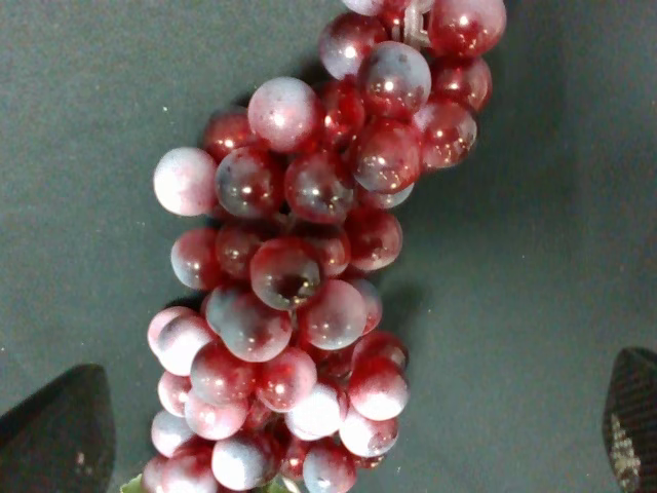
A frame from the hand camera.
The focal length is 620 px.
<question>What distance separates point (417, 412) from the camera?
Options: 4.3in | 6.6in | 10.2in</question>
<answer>10.2in</answer>
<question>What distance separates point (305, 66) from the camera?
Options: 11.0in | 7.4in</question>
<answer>7.4in</answer>
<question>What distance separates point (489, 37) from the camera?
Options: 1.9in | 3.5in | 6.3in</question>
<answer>6.3in</answer>
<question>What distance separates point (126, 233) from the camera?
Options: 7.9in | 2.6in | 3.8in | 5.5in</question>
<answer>7.9in</answer>
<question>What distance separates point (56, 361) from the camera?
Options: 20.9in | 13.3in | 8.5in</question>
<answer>8.5in</answer>
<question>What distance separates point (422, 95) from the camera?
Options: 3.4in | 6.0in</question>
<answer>6.0in</answer>
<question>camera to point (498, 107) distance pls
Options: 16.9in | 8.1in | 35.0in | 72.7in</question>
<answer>8.1in</answer>
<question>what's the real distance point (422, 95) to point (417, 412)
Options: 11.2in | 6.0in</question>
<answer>6.0in</answer>
